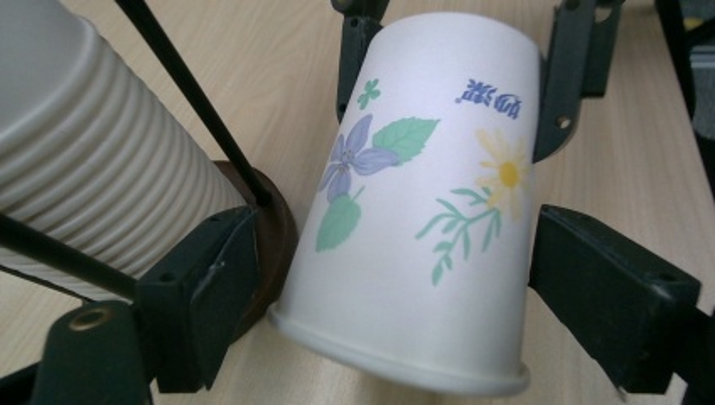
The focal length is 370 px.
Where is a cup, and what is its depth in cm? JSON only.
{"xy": [403, 299], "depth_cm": 7.2}
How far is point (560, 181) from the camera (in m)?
0.18
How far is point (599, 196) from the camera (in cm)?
17.3
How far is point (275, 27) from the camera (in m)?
0.30
